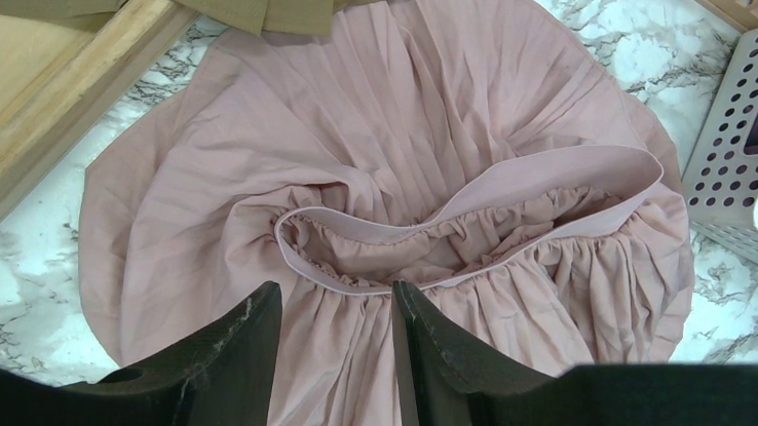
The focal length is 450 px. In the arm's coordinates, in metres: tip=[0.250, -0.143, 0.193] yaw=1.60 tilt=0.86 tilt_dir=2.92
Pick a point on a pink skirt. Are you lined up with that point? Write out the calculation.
Pink skirt: at (424, 150)
Where the gripper would land, going straight down: (296, 262)
Error right in the image ≈ 0.100 m
Error up in the image ≈ 0.071 m
Image right, in the arm's axes = (cos(yaw), sin(yaw)) = (cos(1.60), sin(1.60)) = (-0.029, 1.000)
Image up, in the arm's axes = (-sin(yaw), cos(yaw)) = (-1.000, -0.029)
Move = error right × image right + error up × image up = 0.100 × (-0.029, 1.000) + 0.071 × (-1.000, -0.029) = (-0.074, 0.098) m
Target = tip + move = (0.250, -0.143) + (-0.074, 0.098) = (0.176, -0.045) m
Distance to move = √((-0.074)² + 0.098²) = 0.123 m
Lined up (within 0.02 m)? 0.123 ≥ 0.02, so no
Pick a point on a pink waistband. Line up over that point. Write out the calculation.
Pink waistband: at (611, 168)
Where the gripper would land, going straight down: (296, 262)
Error right in the image ≈ 0.214 m
Error up in the image ≈ 0.058 m
Image right, in the arm's axes = (cos(yaw), sin(yaw)) = (cos(1.60), sin(1.60)) = (-0.029, 1.000)
Image up, in the arm's axes = (-sin(yaw), cos(yaw)) = (-1.000, -0.029)
Move = error right × image right + error up × image up = 0.214 × (-0.029, 1.000) + 0.058 × (-1.000, -0.029) = (-0.064, 0.212) m
Target = tip + move = (0.250, -0.143) + (-0.064, 0.212) = (0.186, 0.069) m
Distance to move = √((-0.064)² + 0.212²) = 0.221 m
Lined up before moving (within 0.02 m)? 0.221 ≥ 0.02, so no
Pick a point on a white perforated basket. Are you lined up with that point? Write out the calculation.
White perforated basket: at (723, 176)
Where the gripper would land, going straight down: (296, 262)
Error right in the image ≈ 0.379 m
Error up in the image ≈ 0.061 m
Image right, in the arm's axes = (cos(yaw), sin(yaw)) = (cos(1.60), sin(1.60)) = (-0.029, 1.000)
Image up, in the arm's axes = (-sin(yaw), cos(yaw)) = (-1.000, -0.029)
Move = error right × image right + error up × image up = 0.379 × (-0.029, 1.000) + 0.061 × (-1.000, -0.029) = (-0.072, 0.377) m
Target = tip + move = (0.250, -0.143) + (-0.072, 0.377) = (0.178, 0.234) m
Distance to move = √((-0.072)² + 0.377²) = 0.384 m
Lined up (within 0.02 m)? 0.384 ≥ 0.02, so no
